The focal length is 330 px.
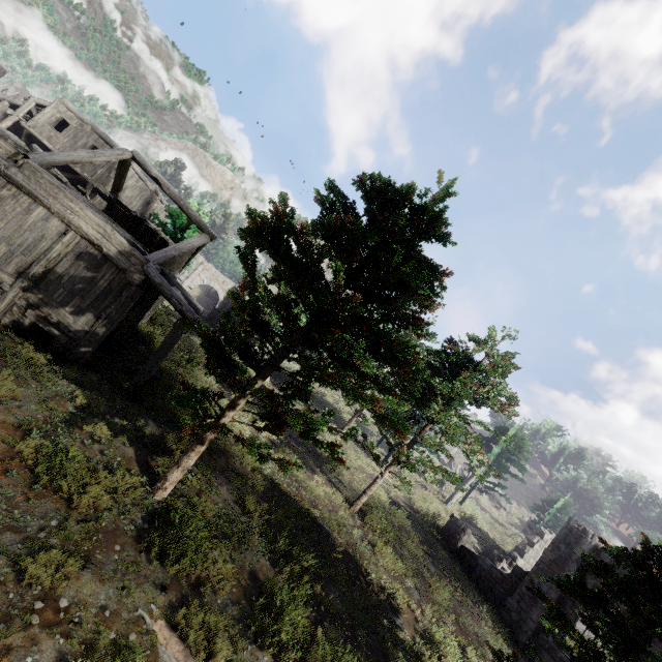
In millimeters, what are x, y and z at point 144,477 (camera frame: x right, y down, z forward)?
(-4649, 3645, 8242)

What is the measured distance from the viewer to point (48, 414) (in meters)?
7.89

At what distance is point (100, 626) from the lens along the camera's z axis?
4.93 meters

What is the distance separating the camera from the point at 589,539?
15766 mm

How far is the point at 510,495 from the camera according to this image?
58438mm

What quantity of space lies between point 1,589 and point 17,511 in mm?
1411

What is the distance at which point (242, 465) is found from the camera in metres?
12.3

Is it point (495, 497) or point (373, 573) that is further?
point (495, 497)

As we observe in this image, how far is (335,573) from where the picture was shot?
33.6ft

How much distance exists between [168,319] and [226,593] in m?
20.9

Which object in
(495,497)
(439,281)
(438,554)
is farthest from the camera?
(495,497)

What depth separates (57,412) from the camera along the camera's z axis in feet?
26.5

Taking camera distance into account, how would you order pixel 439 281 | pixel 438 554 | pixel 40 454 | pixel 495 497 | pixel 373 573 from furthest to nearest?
pixel 495 497 → pixel 438 554 → pixel 373 573 → pixel 439 281 → pixel 40 454

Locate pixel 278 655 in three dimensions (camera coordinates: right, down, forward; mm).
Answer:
(-1051, 6525, 6660)

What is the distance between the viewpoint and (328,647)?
7.11 m

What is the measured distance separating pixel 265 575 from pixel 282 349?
18.5 feet

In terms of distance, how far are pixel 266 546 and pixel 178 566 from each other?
3.17 metres

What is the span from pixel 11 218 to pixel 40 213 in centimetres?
76

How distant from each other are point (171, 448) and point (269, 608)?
5107 millimetres

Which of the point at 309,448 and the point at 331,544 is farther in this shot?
the point at 309,448

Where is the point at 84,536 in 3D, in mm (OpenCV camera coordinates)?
(-4486, 3734, 6020)

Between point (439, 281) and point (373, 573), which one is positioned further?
point (373, 573)

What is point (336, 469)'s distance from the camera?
18516 mm
